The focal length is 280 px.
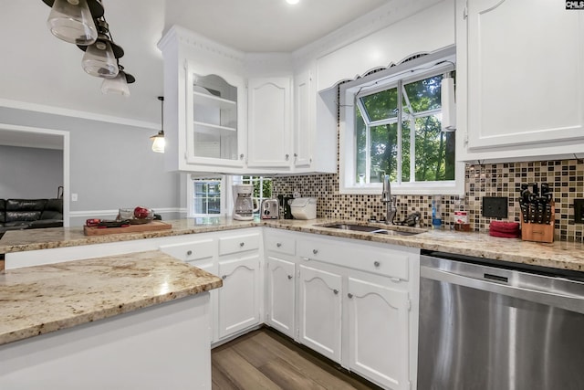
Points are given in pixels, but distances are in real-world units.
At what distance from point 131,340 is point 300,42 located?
2.40 metres

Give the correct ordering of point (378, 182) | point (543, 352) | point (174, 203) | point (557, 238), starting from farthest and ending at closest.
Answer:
1. point (174, 203)
2. point (378, 182)
3. point (557, 238)
4. point (543, 352)

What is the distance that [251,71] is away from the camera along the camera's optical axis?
263 centimetres

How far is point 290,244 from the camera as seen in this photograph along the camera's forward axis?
6.95 feet

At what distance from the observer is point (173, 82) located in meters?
2.32

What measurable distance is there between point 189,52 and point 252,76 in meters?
0.58

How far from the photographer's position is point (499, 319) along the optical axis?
3.92ft

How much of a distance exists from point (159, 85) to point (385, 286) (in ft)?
11.3

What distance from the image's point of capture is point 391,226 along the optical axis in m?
2.01

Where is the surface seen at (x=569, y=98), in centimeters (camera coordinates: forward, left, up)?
(127, -124, 43)

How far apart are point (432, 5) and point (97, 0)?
1.77 m

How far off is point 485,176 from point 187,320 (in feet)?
6.05

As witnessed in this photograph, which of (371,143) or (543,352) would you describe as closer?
(543,352)

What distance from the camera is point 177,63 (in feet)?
7.45

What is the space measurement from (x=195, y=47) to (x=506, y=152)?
7.57ft

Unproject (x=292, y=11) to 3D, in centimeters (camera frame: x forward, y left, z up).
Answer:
(196, 0, 128)

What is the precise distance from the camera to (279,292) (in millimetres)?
2217

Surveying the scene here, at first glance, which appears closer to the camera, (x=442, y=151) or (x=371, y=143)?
(x=442, y=151)

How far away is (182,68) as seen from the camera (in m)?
2.27

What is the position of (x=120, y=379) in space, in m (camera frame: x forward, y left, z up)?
(0.74, 0.45, -0.48)

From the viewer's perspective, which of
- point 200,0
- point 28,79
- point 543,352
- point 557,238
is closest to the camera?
point 543,352

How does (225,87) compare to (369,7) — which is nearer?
(369,7)

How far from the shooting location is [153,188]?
5.70m
